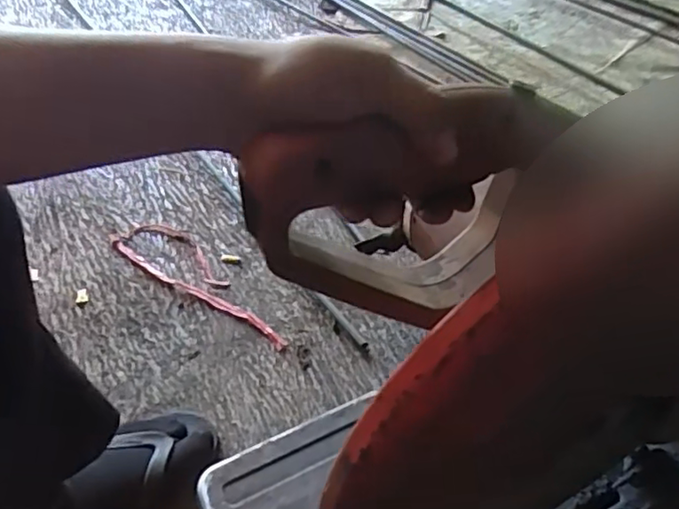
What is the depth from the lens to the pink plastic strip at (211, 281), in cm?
89.6
